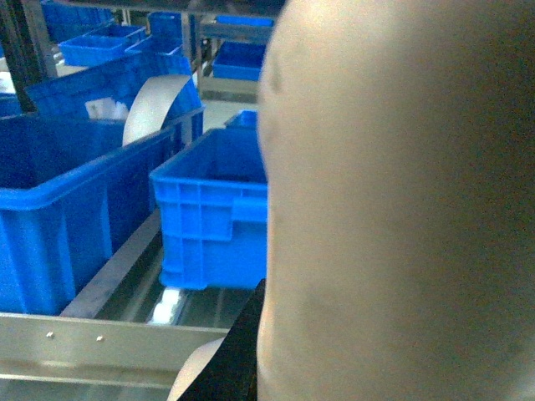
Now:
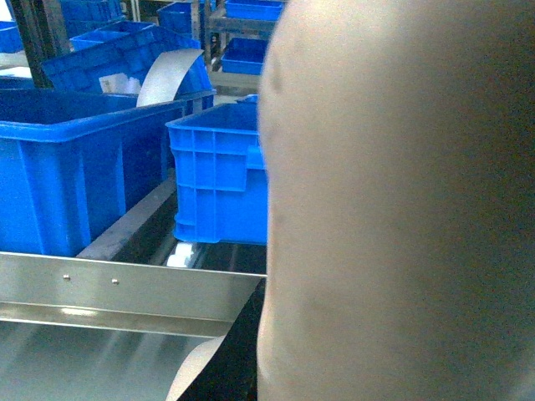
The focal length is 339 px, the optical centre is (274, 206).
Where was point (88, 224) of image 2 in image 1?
[72, 277]
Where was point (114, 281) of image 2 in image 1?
[99, 338]
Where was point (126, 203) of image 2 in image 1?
[112, 243]
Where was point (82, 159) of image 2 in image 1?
[64, 215]
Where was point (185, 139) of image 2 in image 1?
[170, 190]
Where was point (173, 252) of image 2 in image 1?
[160, 299]
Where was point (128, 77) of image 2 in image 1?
[115, 101]
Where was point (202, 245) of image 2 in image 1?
[189, 291]
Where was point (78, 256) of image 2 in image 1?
[62, 313]
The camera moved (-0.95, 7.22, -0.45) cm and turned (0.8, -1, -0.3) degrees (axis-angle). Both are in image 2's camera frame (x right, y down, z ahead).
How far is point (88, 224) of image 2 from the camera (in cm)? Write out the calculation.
Same point in image 1: (72, 277)
Lens distortion: small
With the camera's turn undone = (72, 277) rotated by (-0.8, 1, 0.3) degrees = (79, 280)
Shift in y = 280 − 224 = 56 px
Pixels from centre = 280 − 206 = 74 px
Depth = (focal length × move down − pixels from centre × move ahead) ÷ shift = (339 × 7.22 − 74 × (-0.45)) ÷ 56 = (2447.58 − (-33.3)) ÷ 56 = 2480.88 ÷ 56 = 44.3 cm
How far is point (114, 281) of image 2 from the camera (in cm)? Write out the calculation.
Same point in image 1: (99, 338)
Lens distortion: small
With the camera's turn undone = (99, 338) rotated by (-0.8, 1, 0.3) degrees = (105, 341)
Shift in y = 341 − 281 = 60 px
Pixels from centre = 341 − 206 = 135 px
Depth = (focal length × move down − pixels from centre × move ahead) ÷ shift = (339 × 7.22 − 135 × (-0.45)) ÷ 60 = (2447.58 − (-60.75)) ÷ 60 = 2508.33 ÷ 60 = 41.8 cm
